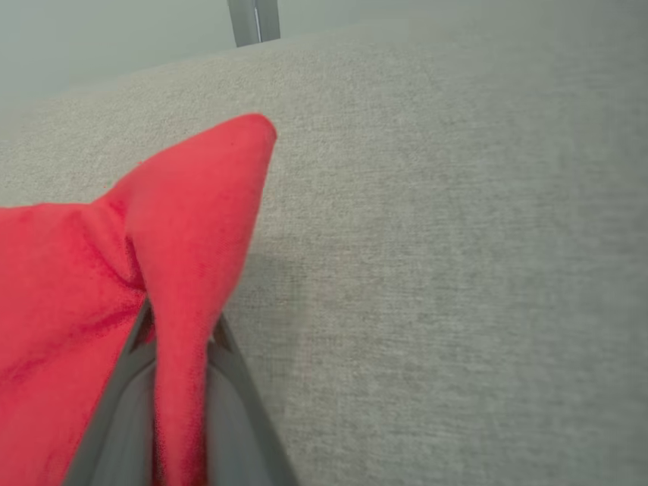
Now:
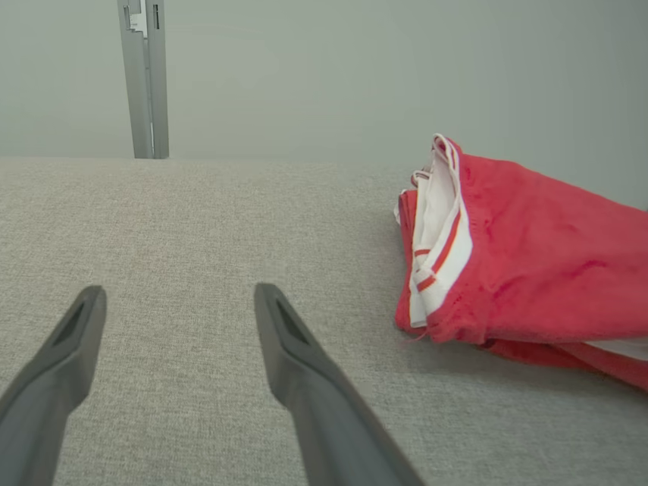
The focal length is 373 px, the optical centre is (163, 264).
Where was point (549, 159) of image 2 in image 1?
out of view
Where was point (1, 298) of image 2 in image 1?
hidden
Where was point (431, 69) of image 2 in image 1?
out of view
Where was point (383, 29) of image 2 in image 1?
out of view
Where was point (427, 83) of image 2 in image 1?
out of view
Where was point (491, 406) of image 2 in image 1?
out of view
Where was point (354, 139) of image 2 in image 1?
out of view
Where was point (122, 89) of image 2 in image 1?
out of view
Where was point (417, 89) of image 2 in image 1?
out of view
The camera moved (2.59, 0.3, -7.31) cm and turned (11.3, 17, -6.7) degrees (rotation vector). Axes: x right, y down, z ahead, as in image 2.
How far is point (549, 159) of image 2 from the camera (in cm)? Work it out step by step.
Match in image 1: out of view, so can't triangulate
Depth ≈ 52.9 cm
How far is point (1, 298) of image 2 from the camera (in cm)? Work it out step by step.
Match in image 1: hidden, so can't triangulate
Depth ≈ 24.1 cm
